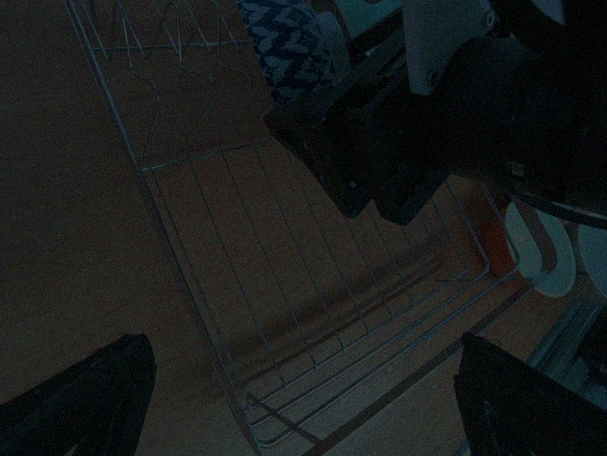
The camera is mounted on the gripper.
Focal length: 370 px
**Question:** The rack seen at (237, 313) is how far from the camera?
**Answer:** around 303 mm

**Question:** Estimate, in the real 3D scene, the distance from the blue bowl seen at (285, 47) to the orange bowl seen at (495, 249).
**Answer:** around 347 mm

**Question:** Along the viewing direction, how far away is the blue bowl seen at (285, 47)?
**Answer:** around 204 mm

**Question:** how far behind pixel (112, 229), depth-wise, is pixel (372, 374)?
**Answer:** around 47 mm

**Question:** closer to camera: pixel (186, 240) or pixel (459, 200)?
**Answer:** pixel (186, 240)

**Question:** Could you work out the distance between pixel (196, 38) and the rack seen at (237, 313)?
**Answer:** around 275 mm

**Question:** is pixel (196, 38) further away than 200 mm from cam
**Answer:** yep

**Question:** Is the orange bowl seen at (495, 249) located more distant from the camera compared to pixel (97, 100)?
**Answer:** yep

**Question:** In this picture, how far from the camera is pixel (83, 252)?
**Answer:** around 270 mm

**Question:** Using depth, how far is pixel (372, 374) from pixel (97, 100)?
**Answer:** around 335 mm

